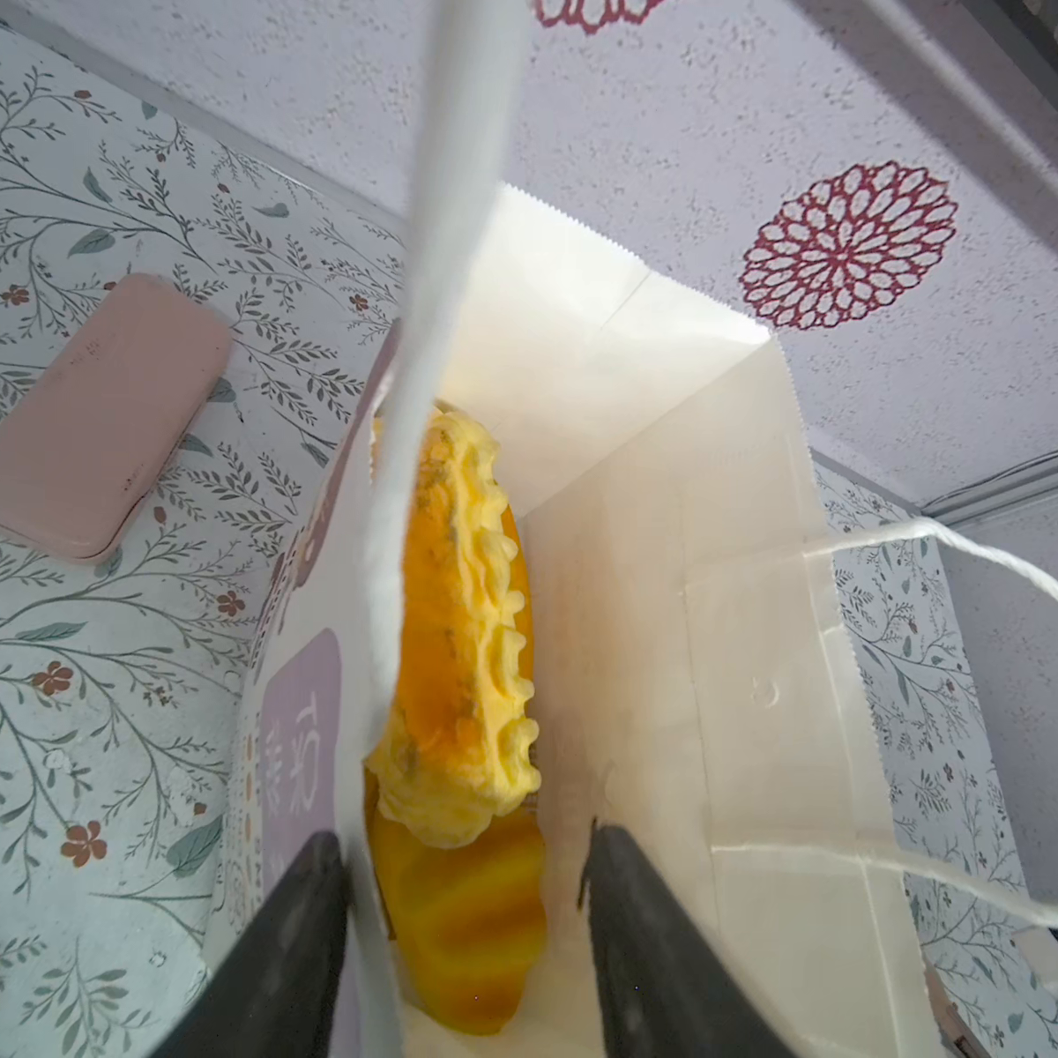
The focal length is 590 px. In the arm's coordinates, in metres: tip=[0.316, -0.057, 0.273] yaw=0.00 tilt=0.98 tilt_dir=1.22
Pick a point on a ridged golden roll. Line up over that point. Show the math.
Ridged golden roll: pixel (465, 624)
Where the gripper would land: (235, 833)
Gap right in the picture ~ 0.036 m
Gap up in the picture ~ 0.061 m
Picture right, in the arm's axes = (cos(yaw), sin(yaw)) = (cos(0.00), sin(0.00)) = (1.000, 0.000)
Picture up, in the arm's axes = (-sin(yaw), cos(yaw)) = (0.000, 1.000)
Move = gap right * picture right + gap up * picture up = 0.036 * (1.000, 0.000) + 0.061 * (0.000, 1.000) = (0.036, 0.061) m
Target = tip + move = (0.316, -0.057) + (0.036, 0.061) = (0.352, 0.004) m
Length of the move = sqrt(0.036**2 + 0.061**2) = 0.071 m
Lined up already (within 0.02 m)? 0.071 >= 0.02, so no
